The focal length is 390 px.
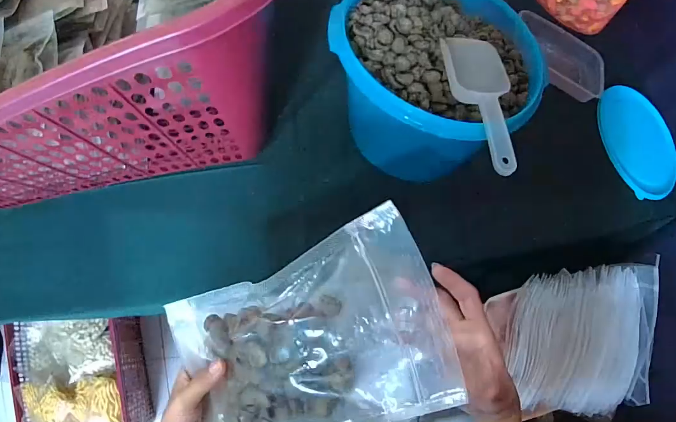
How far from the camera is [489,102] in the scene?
30.6 cm

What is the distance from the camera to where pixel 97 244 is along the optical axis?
0.450 m

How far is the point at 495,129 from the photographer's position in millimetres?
297

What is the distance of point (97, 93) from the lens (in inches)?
9.07

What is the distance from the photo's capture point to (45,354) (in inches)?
33.60

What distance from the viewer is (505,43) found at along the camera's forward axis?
14.51 inches

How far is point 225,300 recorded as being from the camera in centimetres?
28.3

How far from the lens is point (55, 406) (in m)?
0.747

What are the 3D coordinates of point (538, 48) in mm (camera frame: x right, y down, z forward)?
(209, -168, 338)

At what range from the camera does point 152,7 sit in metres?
0.333
